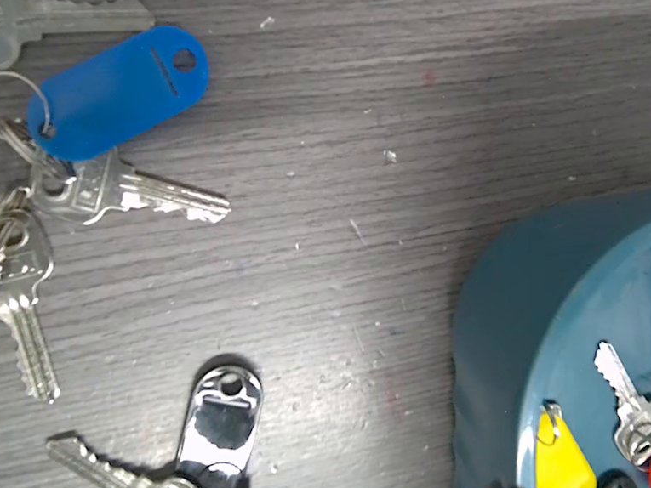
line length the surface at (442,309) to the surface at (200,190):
89 millimetres
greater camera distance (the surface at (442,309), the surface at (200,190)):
the surface at (442,309)
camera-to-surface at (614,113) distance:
196 millimetres
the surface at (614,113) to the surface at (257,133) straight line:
127 millimetres
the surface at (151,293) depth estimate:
173 millimetres
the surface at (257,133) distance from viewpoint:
169 millimetres
